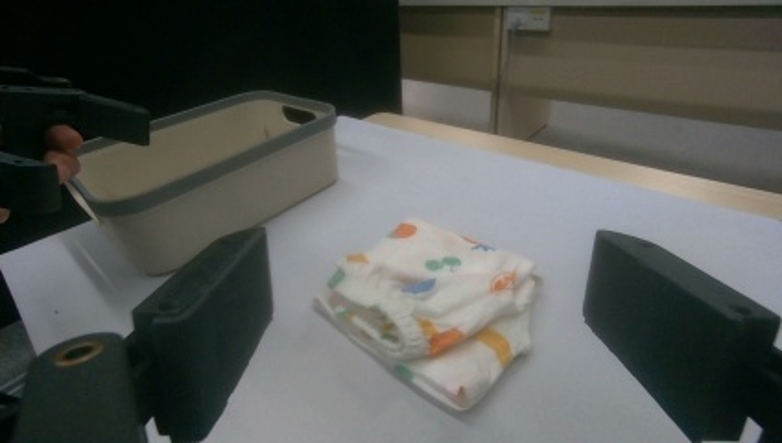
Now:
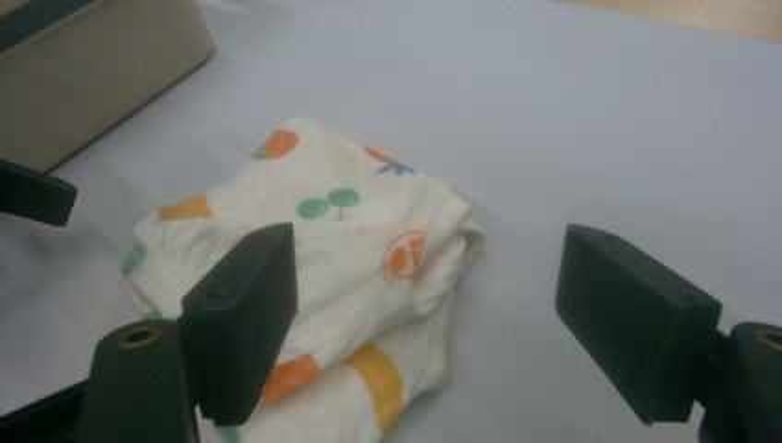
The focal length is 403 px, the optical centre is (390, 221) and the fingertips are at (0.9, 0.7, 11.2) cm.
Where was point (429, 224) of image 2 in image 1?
[515, 269]
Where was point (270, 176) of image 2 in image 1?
[402, 247]
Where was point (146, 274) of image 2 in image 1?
[347, 286]
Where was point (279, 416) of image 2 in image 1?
[439, 362]
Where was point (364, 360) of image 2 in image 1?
[484, 337]
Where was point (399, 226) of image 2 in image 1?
[495, 271]
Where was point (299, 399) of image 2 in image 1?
[449, 355]
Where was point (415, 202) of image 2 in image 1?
[501, 262]
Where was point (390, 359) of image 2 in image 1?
[500, 334]
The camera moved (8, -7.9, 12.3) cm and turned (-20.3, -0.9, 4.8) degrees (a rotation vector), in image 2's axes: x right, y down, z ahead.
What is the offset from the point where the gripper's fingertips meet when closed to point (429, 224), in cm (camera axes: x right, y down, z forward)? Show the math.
Same point in image 1: (515, 269)
Lens distortion: small
Without the rotation = (515, 269) rotated by (20.3, 0.9, -4.8) degrees = (523, 113)
Parallax in y = 113 - 224 = -111 px
Pixels from centre = 113 - 221 = -108 px
Depth = (focal length · move down - pixels from centre · move ahead) / parallax = (403 · (-7.9) - (-108) · 12.3) / (-111) = (-3183.7 - (-1328.4)) / (-111) = -1855.3 / (-111) = 16.7 cm
Right of the camera = (x - centre x) · depth / focal length = (429 - 390) · 16.7 / 403 = 1.6 cm
Down from the camera = (y - centre y) · depth / focal length = (224 - 221) · 16.7 / 403 = 0.1 cm
From the fingertips = (right, down, depth) - fingertips = (1.6, 0.1, 16.7) - (0.9, 0.7, 11.2) = (0.7, -0.6, 5.5) cm
Between the fingers? no
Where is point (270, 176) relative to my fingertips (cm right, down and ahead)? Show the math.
Same point in image 1: (402, 247)
Lens distortion: small
Without the rotation = (402, 247) rotated by (20.3, 0.9, -4.8) degrees = (405, 99)
Parallax in x = 405 - 270 = 135 px
Pixels from centre = 405 - 390 = 15 px
Depth = (focal length · move right - pixels from centre · move ahead) / parallax = (403 · 8 - 15 · 12.3) / 135 = (3224 - 184.5) / 135 = 3039.5 / 135 = 22.5 cm
Right of the camera = (x - centre x) · depth / focal length = (270 - 390) · 22.5 / 403 = -6.7 cm
Down from the camera = (y - centre y) · depth / focal length = (176 - 221) · 22.5 / 403 = -2.5 cm
From the fingertips = (right, down, depth) - fingertips = (-6.7, -2.5, 22.5) - (0.9, 0.7, 11.2) = (-7.6, -3.2, 11.3) cm
Between the fingers? no
